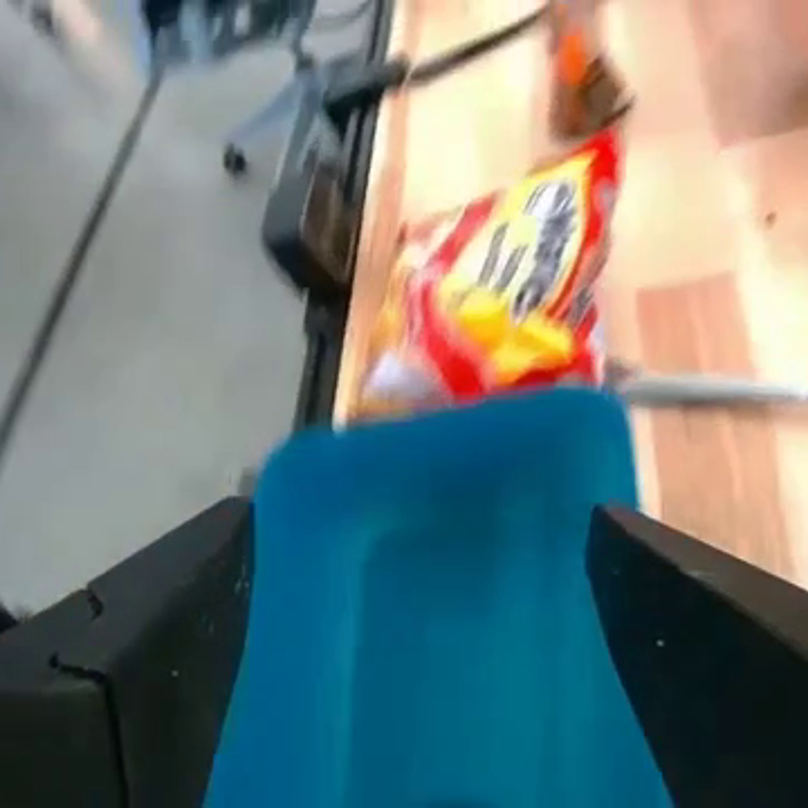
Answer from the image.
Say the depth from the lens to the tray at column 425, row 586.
Depth: 28.2 centimeters.
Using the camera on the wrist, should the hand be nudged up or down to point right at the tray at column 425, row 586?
Move the hand down.
